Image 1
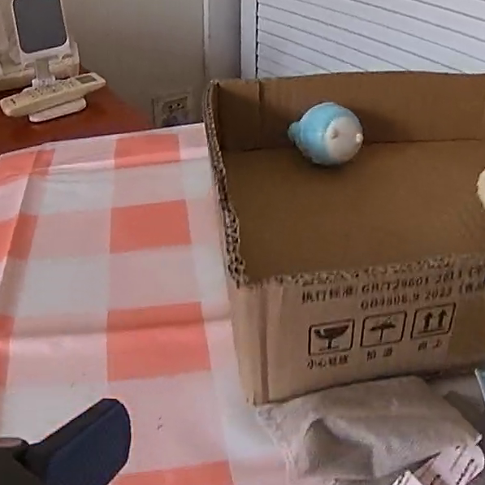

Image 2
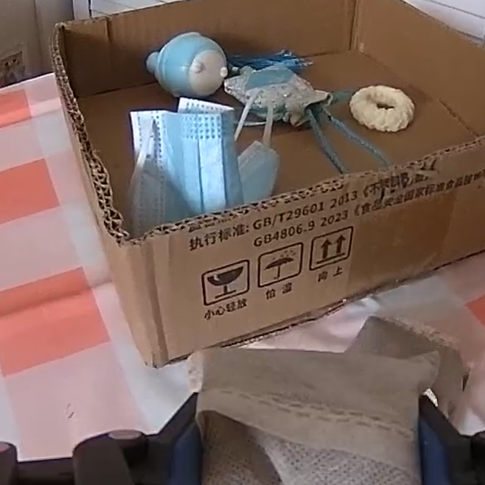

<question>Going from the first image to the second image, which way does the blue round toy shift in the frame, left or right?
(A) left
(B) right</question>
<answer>(A)</answer>
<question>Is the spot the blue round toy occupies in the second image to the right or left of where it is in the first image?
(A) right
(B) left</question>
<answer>(B)</answer>
